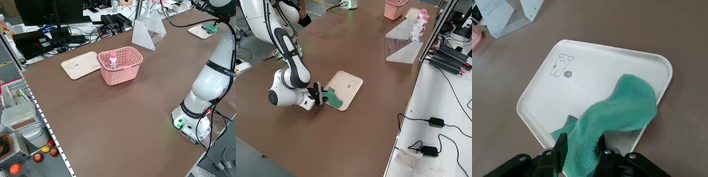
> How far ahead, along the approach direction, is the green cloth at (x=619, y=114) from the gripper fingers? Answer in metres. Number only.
0.007
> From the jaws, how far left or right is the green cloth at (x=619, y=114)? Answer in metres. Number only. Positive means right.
0.042
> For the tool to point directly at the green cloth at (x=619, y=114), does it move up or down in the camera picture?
up
